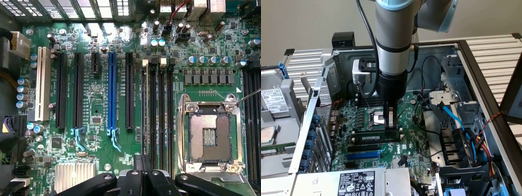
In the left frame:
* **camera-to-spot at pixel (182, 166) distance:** 19.0 cm
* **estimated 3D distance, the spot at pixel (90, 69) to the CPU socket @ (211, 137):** 16.7 cm
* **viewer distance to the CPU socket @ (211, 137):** 19.4 cm
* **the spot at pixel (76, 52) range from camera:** 20.4 cm
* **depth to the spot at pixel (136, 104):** 19.8 cm
